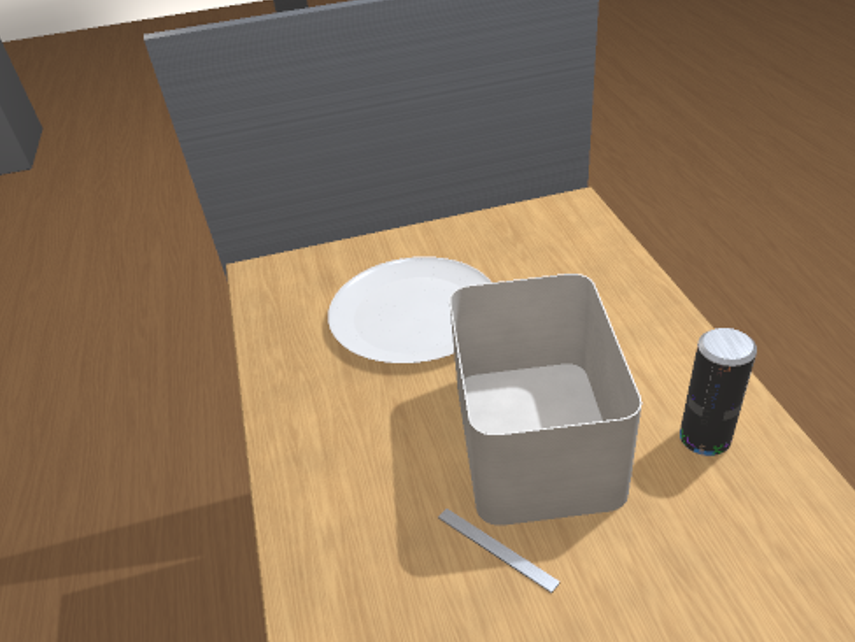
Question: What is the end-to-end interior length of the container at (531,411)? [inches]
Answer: 9 inches

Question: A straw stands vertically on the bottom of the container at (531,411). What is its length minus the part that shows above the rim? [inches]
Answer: 5 inches

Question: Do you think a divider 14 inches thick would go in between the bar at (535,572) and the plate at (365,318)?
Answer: no

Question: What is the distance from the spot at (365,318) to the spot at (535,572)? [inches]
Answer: 17 inches

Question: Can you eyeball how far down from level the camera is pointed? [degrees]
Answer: 38°

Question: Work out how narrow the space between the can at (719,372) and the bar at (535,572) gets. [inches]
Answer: 8 inches

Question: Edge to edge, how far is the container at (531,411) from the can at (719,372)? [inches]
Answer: 3 inches

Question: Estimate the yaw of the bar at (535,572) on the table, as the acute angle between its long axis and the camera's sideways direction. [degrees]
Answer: 42°

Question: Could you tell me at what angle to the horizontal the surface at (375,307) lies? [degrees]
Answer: 0°

